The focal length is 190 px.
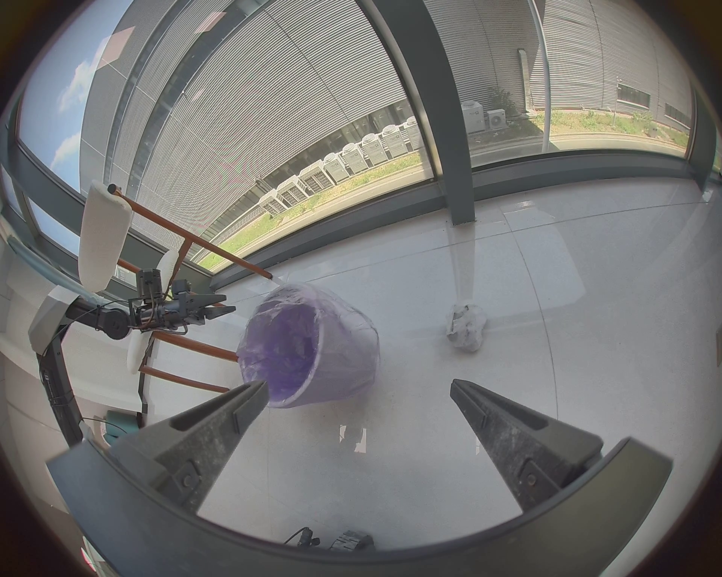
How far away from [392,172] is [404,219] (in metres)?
0.153

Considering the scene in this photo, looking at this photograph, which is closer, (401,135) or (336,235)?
(401,135)

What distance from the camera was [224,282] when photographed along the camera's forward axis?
104.8 centimetres

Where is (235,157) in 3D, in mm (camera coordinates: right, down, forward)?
(-379, -402, 467)

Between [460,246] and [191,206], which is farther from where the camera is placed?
[191,206]

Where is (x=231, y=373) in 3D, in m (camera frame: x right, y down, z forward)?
(-0.577, 0.379, 0.738)

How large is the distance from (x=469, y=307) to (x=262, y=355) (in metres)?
0.411

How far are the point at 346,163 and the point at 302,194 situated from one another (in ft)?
0.633

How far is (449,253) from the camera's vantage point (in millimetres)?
482

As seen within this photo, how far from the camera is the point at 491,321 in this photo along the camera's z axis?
373 millimetres

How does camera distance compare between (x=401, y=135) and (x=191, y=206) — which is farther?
(x=191, y=206)

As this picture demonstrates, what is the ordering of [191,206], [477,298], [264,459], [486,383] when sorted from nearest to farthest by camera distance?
[486,383] → [477,298] → [264,459] → [191,206]

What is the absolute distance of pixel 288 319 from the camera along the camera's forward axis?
0.350 m

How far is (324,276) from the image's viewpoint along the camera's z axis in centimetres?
67.0

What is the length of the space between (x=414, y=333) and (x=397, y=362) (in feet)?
0.265

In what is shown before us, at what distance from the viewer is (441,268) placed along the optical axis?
1.568 ft

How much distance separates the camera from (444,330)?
42.0cm

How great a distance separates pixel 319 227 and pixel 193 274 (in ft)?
3.163

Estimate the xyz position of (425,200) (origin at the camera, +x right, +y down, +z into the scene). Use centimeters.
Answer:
(19.2, -25.9, 52.4)

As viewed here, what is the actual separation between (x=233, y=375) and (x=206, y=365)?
1.169ft

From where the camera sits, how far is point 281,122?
1.281ft

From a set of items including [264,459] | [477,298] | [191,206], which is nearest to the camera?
[477,298]

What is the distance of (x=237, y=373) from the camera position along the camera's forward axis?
0.719 metres
